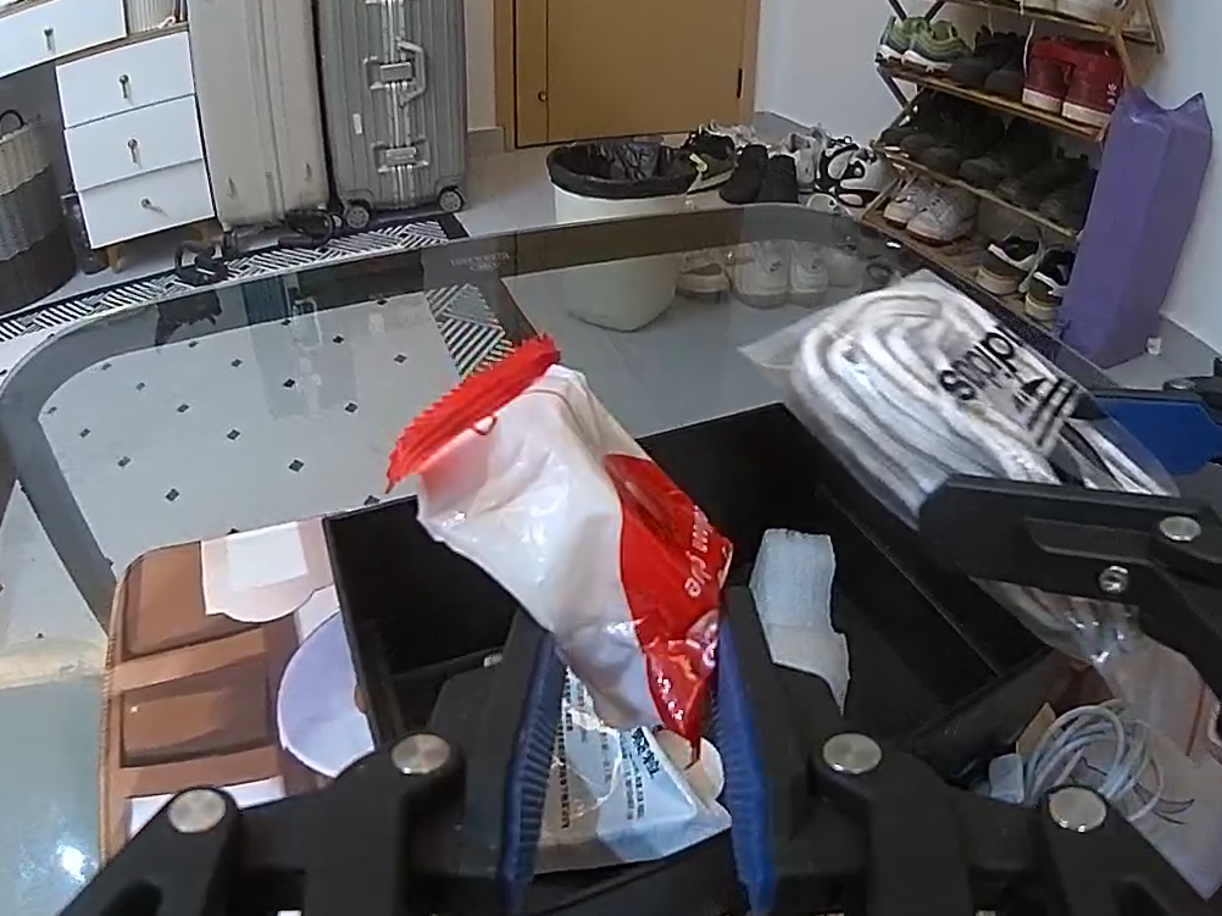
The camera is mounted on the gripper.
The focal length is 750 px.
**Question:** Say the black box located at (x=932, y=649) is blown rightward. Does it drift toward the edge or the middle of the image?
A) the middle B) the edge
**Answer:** B

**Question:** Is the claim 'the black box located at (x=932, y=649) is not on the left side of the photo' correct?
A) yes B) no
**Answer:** A

